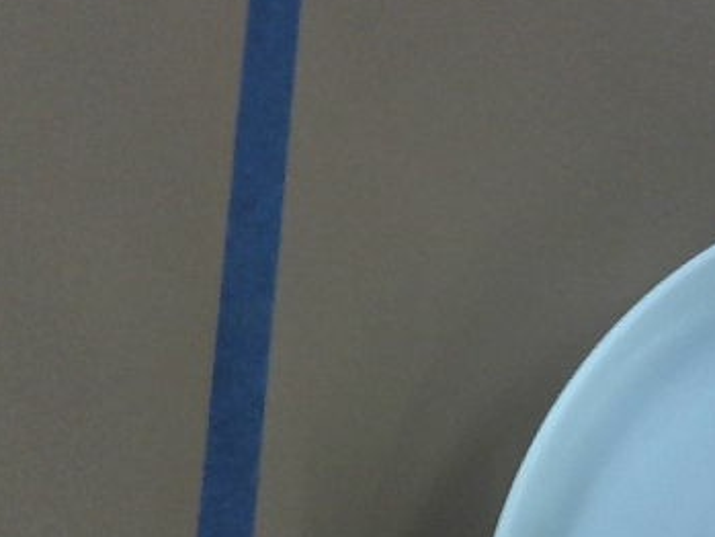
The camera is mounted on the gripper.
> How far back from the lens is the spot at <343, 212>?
Around 0.202 m.
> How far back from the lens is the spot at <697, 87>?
Around 0.213 m.
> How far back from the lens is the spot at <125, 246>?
Around 0.198 m.
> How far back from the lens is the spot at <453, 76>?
Around 0.209 m.
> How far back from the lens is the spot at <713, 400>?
Around 0.191 m.
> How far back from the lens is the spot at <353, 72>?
Around 0.208 m.
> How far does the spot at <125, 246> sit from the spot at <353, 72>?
Around 0.059 m.
